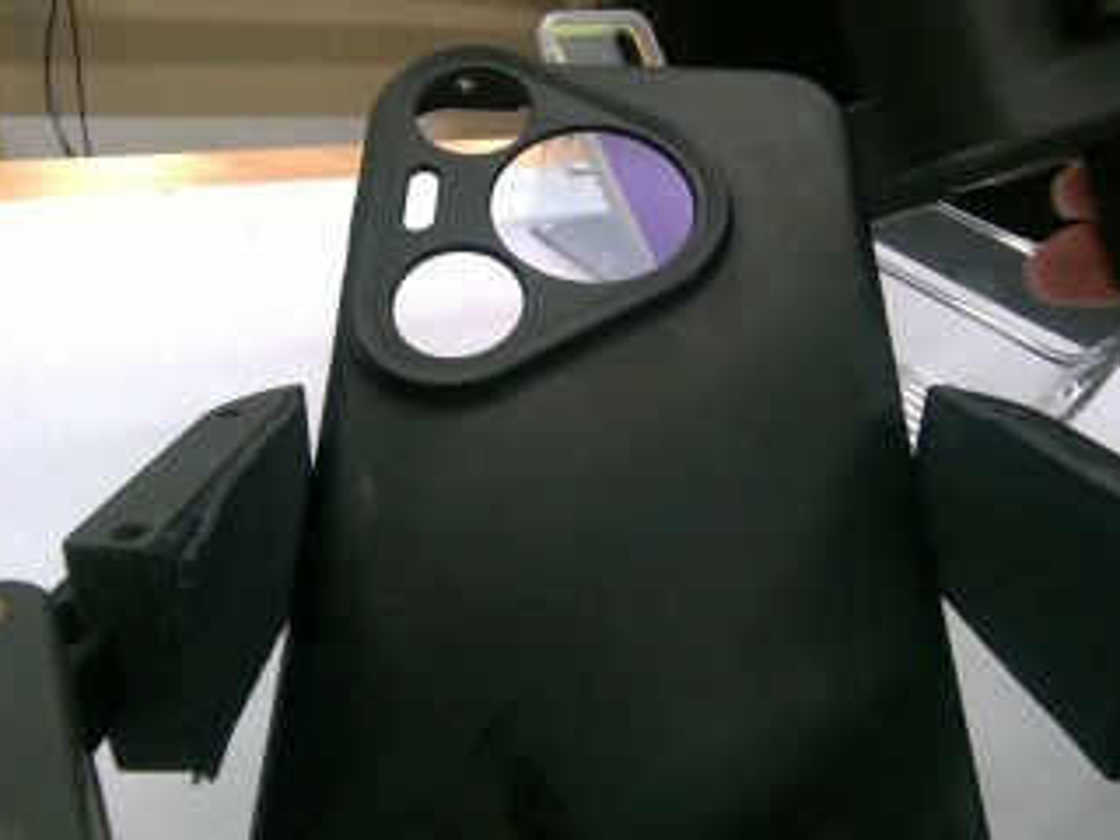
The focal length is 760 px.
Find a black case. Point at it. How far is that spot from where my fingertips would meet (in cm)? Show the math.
Where the fingertips would meet: at (601, 463), depth ≈ 11.2 cm
Black case: at (621, 649), depth ≈ 8.8 cm
Forward = object depth − fingertip depth = 8.8 − 11.2 = -2.4 cm
Right of the fingertips ≈ 0.0 cm
Down from the fingertips ≈ 2.0 cm
Total distance = √(forward² + right² + down²) = √((-2.4)² + 0.0² + 2.0²) = 3.1 cm
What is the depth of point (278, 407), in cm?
9.2
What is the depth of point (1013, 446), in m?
0.081
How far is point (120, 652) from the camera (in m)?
0.067
